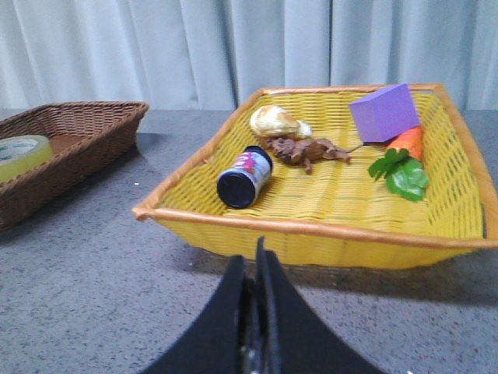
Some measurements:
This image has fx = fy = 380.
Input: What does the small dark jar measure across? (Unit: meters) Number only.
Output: 0.043
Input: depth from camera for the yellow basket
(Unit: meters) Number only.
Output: 0.284
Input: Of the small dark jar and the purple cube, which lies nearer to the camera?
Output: small dark jar
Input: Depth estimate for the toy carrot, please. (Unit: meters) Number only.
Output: 0.440
